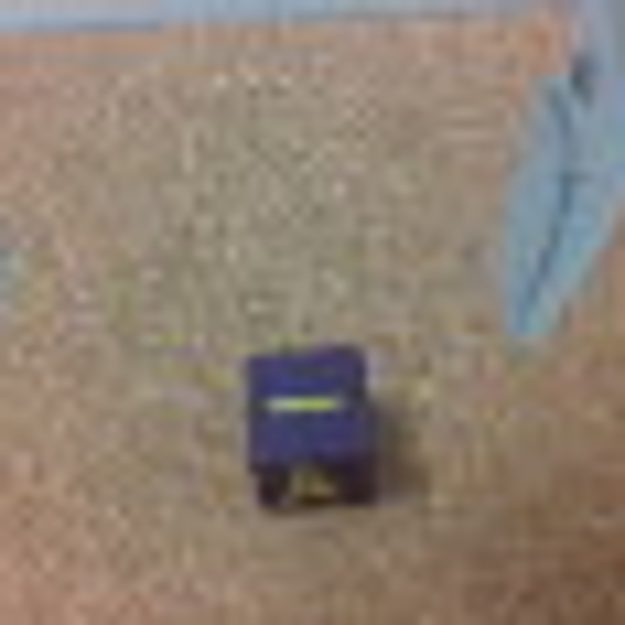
Query: Please report the distance between the lens and the spot at pixel 414,447. (in meters) Just the number.
Result: 0.346
Query: What's the distance from my viewpoint to the spot at pixel 285,598, in meters? Just the number.
Result: 0.324
Query: Tell me the distance between the spot at pixel 414,447 and the spot at pixel 220,404. (in meters) Just the number.
Result: 0.062
Query: Pick the nearer of the spot at pixel 457,619 and the spot at pixel 59,371.
Result: spot at pixel 457,619
Query: Could you tell me how far apart the spot at pixel 328,264 and the spot at pixel 501,317 really are, in meters? Just the number.
Result: 0.060
Query: Checking: how far is the spot at pixel 220,404 from my camera right now, in meters? Just the number.
Result: 0.358
Query: How far from the camera would you say the spot at pixel 328,264 is, in meters? Just the number.
Result: 0.383
Query: Estimate how far from the lens the spot at pixel 501,317 is. (in meters) Just the number.
Result: 0.368
